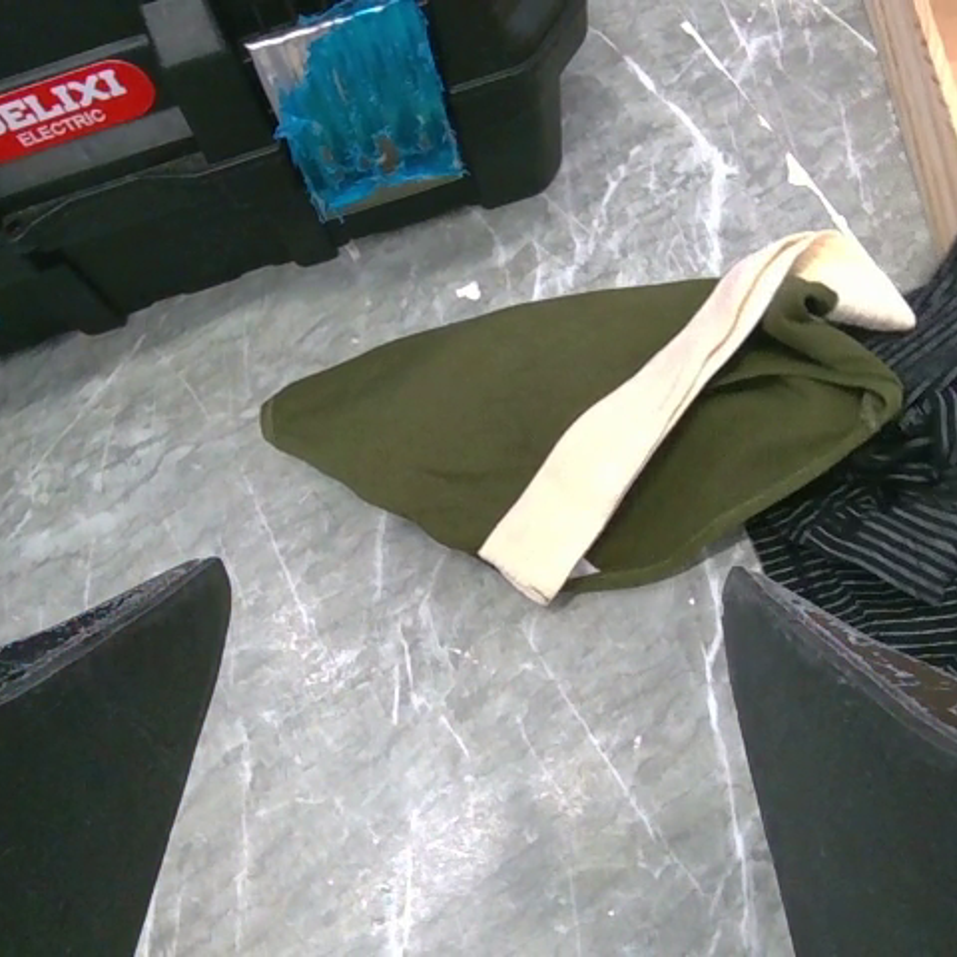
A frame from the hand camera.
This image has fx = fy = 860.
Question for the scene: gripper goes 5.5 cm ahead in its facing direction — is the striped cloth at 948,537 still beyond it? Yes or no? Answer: Yes.
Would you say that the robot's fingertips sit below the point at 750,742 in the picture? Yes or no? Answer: No.
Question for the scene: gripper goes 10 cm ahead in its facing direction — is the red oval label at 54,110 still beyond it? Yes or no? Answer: Yes.
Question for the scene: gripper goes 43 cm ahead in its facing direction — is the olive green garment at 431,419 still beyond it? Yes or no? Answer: No.
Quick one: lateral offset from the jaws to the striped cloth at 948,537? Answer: About 16.0 cm to the right, I think.
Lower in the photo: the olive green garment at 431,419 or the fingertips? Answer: In the photo, the fingertips appear lower than the olive green garment at 431,419.
